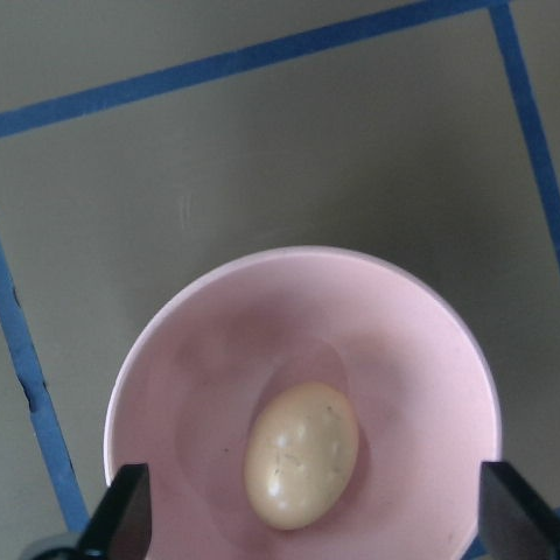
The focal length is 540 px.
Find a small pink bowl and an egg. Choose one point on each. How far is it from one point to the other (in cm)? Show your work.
Small pink bowl: pixel (282, 317), depth ≈ 22.0 cm
Egg: pixel (303, 440), depth ≈ 20.5 cm
Offset in the image plane ≈ 4.6 cm
Depth offset = 22.0 − 20.5 = 1.5 cm
Straight-line distance = √(offset in the image plane² + depth offset²) = √(4.6² + 1.5²) = 4.8 cm
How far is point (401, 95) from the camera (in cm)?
23.5
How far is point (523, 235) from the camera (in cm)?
24.2
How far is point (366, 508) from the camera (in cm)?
21.9
